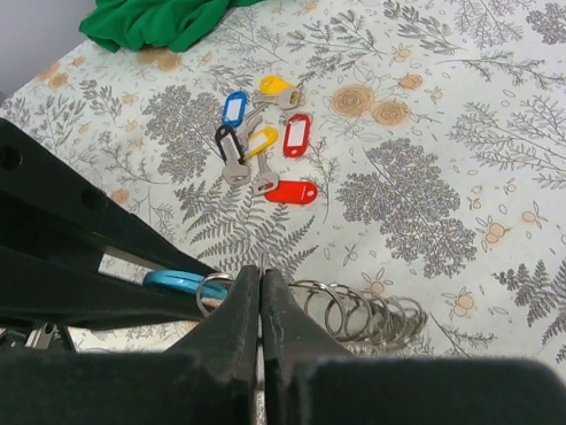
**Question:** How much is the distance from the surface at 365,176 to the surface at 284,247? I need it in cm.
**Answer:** 9.1 cm

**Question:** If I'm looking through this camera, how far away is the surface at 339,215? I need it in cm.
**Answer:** 37.1 cm

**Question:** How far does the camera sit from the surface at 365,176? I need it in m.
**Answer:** 0.383 m

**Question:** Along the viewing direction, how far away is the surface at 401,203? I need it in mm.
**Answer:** 361 mm

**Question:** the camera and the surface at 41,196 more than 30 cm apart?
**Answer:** no

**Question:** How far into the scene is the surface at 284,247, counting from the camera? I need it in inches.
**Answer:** 14.6 in

